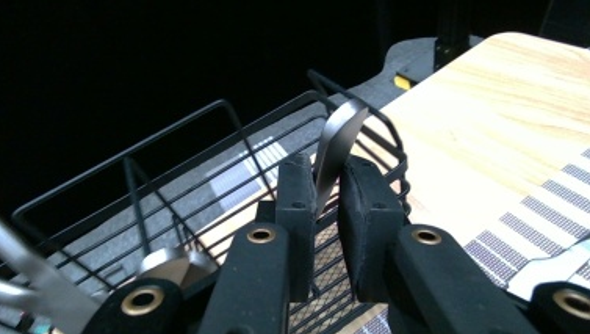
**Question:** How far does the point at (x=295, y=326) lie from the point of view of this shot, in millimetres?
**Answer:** About 228 millimetres.

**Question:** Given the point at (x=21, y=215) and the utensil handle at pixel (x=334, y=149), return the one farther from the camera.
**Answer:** the point at (x=21, y=215)

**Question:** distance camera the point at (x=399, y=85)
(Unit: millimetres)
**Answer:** Close to 1379 millimetres.

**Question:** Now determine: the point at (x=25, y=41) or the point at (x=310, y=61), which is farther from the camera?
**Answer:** The point at (x=310, y=61) is the more distant one.

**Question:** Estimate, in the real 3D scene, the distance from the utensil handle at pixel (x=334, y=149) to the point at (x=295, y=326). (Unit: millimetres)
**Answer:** That's roughly 177 millimetres.

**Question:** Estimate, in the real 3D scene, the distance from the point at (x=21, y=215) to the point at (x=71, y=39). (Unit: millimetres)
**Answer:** Best guess: 746 millimetres.

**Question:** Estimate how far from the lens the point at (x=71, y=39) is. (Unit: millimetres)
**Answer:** It's roughly 736 millimetres from the lens.

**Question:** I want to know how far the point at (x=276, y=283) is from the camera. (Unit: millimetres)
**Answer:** 58 millimetres, roughly.

